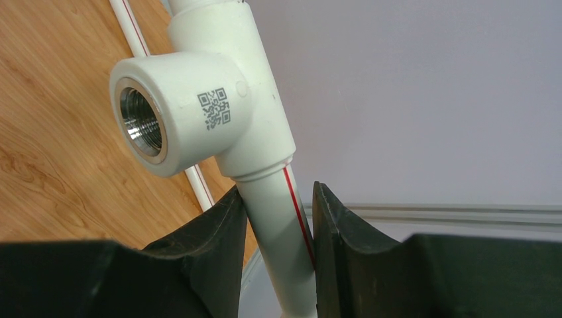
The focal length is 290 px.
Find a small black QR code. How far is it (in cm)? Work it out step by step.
Position in the image: (213, 99)
Opposite edges: (210, 90), (220, 124)
Span in the image = sqrt((220 - 210)^2 + (124 - 90)^2) = 35 px
Actual span ≈ 1.1 cm
Depth = focal length * actual span / span in the image = 290 * 1.1 / 35 = 9.1 cm
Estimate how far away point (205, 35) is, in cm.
9.7
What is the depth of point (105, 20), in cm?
43.6
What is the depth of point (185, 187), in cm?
51.7
